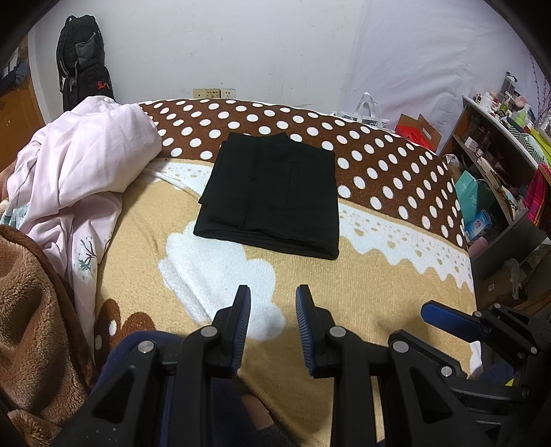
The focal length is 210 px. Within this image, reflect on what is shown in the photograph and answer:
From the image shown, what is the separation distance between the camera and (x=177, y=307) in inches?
9.45

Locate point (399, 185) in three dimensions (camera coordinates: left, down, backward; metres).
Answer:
(-0.265, -0.106, -0.374)

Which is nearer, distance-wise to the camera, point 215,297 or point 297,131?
point 215,297

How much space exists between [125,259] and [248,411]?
0.876ft

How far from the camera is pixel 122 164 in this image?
25.5cm

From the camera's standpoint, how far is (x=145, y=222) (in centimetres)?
30.0

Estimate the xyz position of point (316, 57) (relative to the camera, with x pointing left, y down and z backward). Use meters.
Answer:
(-0.211, -0.847, -0.721)

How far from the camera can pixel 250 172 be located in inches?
12.80

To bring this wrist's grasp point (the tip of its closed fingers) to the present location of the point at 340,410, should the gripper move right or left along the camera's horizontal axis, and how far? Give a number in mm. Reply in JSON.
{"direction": "right", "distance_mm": 20}

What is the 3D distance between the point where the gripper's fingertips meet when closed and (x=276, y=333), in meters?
0.13

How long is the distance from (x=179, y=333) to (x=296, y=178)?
0.28 m

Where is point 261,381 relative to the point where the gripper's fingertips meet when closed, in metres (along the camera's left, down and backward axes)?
(0.011, 0.131, -0.070)

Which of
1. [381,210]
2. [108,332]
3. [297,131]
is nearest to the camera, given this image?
[108,332]

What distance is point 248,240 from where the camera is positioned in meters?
0.29

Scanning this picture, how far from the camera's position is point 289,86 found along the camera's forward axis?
88.3 cm

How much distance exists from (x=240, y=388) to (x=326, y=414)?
0.355ft

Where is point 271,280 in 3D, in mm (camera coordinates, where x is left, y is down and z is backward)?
(0, 57, -274)

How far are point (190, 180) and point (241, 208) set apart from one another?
130mm

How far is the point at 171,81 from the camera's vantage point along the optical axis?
2.926 ft

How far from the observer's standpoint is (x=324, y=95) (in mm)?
885

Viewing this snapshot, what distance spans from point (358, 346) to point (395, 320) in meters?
0.25

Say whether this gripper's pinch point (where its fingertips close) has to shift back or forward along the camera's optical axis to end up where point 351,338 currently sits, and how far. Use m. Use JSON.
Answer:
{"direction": "back", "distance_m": 0.059}

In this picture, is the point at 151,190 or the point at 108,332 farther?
the point at 151,190

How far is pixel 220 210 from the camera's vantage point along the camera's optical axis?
289 mm

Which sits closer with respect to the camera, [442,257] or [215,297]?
[215,297]

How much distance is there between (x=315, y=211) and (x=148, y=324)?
0.28 meters

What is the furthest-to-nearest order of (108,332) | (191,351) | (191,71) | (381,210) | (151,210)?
(191,71), (381,210), (151,210), (108,332), (191,351)
